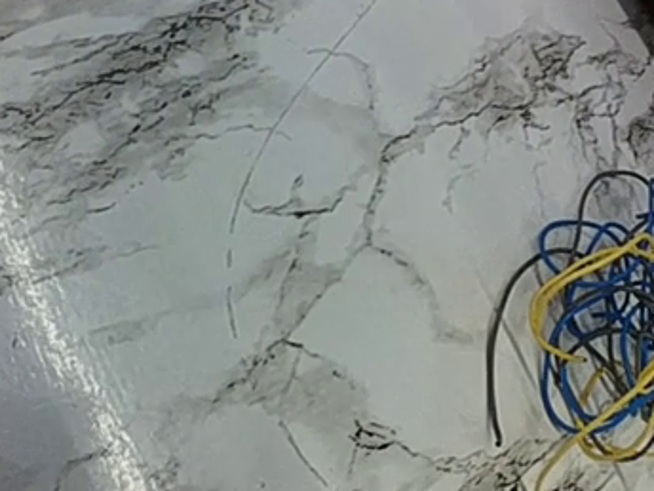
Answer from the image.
I need to know which of the point at <284, 166> and the point at <213, 438> is farther from the camera. the point at <284, 166>
How much distance separates the camera from the point at <440, 147>? 21.8 cm
Q: distance between the point at <158, 347> and the point at <265, 193>? 5.5 cm
What is the depth value of the point at <596, 149>? 25.2 cm
Depth reading at the point at <405, 379>? 18.9 cm
Quick sanity check: the point at <265, 193> more than 8.4 cm out from the camera? Write 1 for yes and 0 for no. 1
